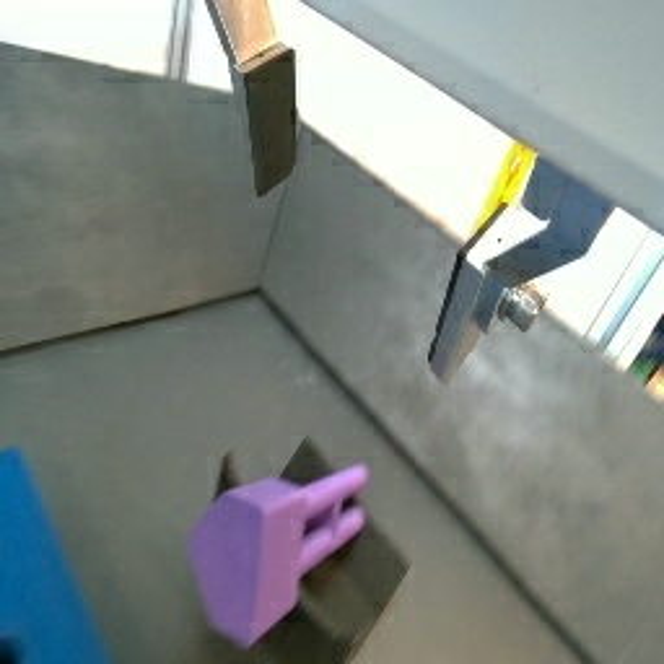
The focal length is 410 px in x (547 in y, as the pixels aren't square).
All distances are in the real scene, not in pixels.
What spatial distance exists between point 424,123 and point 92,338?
1.603 feet

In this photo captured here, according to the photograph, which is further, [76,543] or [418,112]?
[418,112]

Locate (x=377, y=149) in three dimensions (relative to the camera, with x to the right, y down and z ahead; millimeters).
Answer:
(85, -223, 649)

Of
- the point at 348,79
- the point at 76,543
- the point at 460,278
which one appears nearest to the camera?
the point at 460,278

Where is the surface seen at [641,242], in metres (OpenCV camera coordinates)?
(0.373, -0.081, 0.472)

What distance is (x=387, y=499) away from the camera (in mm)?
409

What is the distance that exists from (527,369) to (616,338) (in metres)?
0.125

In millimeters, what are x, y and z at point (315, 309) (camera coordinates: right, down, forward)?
(-12, -24, 531)

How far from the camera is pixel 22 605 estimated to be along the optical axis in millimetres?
202

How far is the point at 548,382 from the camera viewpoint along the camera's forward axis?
0.441m

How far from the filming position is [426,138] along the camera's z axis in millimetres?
598

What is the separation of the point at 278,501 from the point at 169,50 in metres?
0.981

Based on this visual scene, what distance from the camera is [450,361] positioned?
0.398 feet

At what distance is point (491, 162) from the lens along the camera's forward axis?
552 mm

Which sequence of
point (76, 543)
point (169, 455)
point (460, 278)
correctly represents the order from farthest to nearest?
point (169, 455), point (76, 543), point (460, 278)

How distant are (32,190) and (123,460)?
209mm

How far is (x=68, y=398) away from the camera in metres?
0.351

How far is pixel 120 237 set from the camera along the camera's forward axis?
0.427 metres

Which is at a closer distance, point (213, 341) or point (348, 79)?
point (213, 341)

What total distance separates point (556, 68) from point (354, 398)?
439 mm

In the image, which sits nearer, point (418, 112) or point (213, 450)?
point (213, 450)

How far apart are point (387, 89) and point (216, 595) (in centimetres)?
59.2

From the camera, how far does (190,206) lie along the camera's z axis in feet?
1.609
